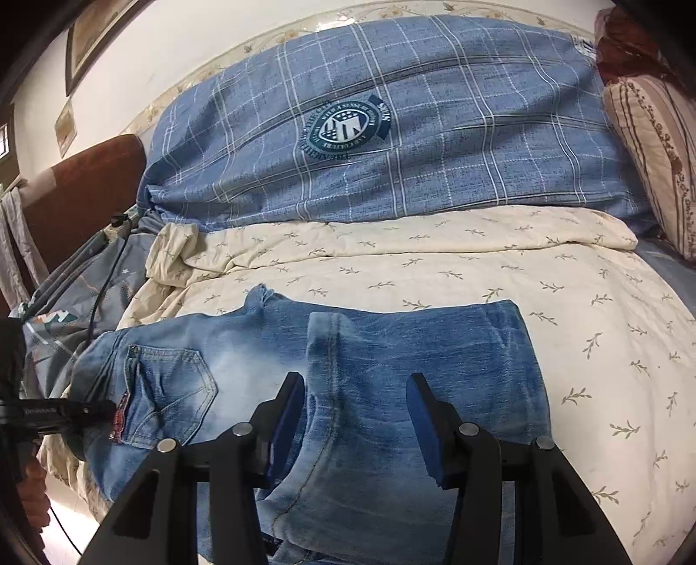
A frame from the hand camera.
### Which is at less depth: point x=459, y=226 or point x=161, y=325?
Point x=161, y=325

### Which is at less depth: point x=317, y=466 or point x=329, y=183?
Point x=317, y=466

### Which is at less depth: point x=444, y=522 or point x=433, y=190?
Point x=444, y=522

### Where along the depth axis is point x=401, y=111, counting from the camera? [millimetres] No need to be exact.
341 millimeters

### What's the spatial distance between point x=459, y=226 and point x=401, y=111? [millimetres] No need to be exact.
217 millimeters

